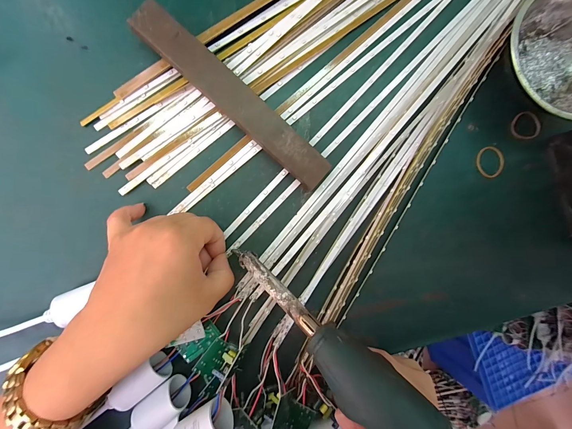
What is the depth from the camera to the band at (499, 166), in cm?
27.5
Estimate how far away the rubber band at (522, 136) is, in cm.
27.6
